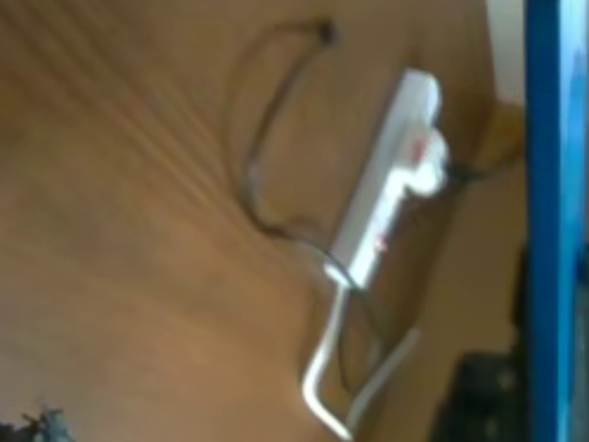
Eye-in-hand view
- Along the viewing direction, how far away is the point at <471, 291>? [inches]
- I'd say 39.5 in.
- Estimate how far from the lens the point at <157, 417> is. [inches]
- I'd say 19.3 in.
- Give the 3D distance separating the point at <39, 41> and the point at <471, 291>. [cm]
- Just about 78.3 cm.
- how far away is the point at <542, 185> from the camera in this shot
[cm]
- That's 16.3 cm.
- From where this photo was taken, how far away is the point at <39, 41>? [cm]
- About 31.6 cm from the camera.
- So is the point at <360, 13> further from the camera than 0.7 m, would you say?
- No
